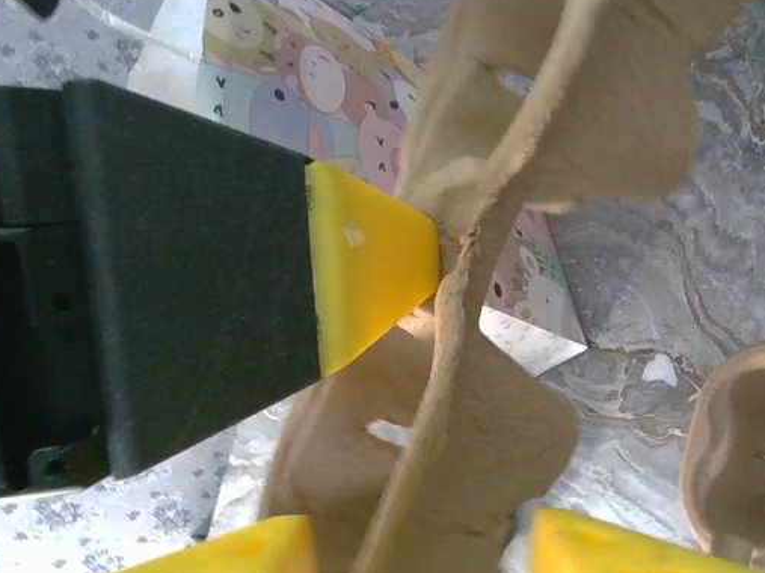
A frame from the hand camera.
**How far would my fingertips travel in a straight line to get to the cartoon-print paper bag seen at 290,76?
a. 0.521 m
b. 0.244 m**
b

